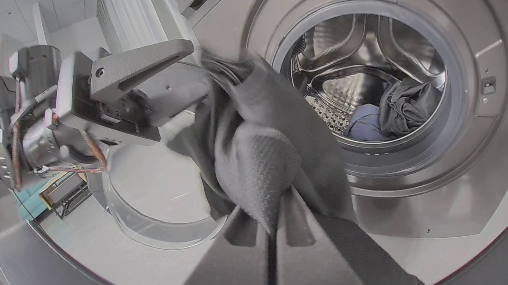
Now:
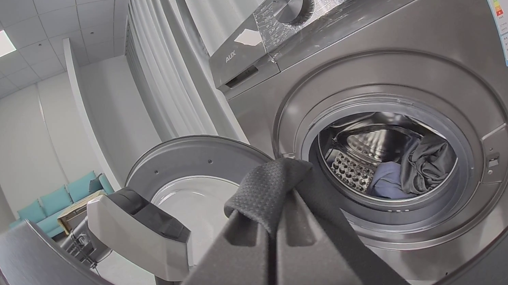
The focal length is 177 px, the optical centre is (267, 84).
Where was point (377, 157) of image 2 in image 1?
[353, 106]
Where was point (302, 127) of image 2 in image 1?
[272, 43]
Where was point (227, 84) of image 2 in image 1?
[191, 6]
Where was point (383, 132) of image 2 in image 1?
[360, 77]
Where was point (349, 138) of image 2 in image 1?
[325, 84]
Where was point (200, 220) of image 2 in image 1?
[156, 157]
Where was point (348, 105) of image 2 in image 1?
[323, 8]
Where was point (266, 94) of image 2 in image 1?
[232, 8]
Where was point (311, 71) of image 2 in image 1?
out of view
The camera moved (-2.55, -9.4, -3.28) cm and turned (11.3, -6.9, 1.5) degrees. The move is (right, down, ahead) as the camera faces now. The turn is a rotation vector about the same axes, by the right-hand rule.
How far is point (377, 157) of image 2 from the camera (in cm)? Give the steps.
In image 1: (353, 106)
Lens distortion: too large to triangulate
Depth by eye ~ 56.2 cm
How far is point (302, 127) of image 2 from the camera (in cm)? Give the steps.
In image 1: (272, 43)
Lens distortion: small
Corrected for the turn = (272, 43) rotated by (-11.3, 6.9, -1.5) degrees = (293, 78)
Shift in y = 78 - 127 = -49 px
Pixels from centre = 78 - 84 = -6 px
Depth = (focal length * move down - pixels from centre * move ahead) / shift = (177 * (-9.4) - (-6) * (-3.28)) / (-49) = (-1663.8 - 19.68) / (-49) = -1683.48 / (-49) = 34.4 cm
